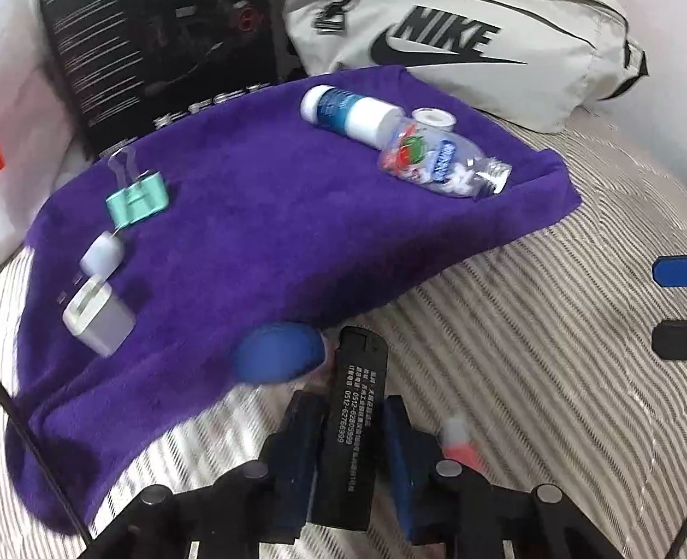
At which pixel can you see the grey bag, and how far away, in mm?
[465, 45], 237 mm

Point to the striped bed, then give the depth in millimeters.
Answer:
(546,378), 137 millimeters

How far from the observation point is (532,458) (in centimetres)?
11.4

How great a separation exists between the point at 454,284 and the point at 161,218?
0.191 meters

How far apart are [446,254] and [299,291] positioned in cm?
7.8

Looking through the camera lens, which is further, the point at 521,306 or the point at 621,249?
the point at 621,249

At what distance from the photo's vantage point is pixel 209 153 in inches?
9.59

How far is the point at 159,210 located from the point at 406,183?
170 mm

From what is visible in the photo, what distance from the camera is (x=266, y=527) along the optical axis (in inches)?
2.34

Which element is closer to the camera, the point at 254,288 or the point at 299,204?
the point at 254,288

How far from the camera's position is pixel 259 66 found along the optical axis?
11.23 inches

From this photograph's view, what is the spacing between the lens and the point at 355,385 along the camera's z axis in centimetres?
11.8

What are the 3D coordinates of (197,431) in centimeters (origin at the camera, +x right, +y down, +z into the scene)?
(-6.6, 6.6, 12.8)

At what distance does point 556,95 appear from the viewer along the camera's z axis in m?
0.242

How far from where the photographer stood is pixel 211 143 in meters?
0.244

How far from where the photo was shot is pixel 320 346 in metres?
0.122

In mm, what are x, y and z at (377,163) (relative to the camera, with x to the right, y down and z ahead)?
(24, -83, 227)

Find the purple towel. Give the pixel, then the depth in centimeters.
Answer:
(273, 225), 19.1 centimeters

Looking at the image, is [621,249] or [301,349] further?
[621,249]

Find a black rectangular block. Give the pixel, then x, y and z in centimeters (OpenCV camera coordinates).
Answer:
[353, 427], at (0.3, 5.1, 10.8)
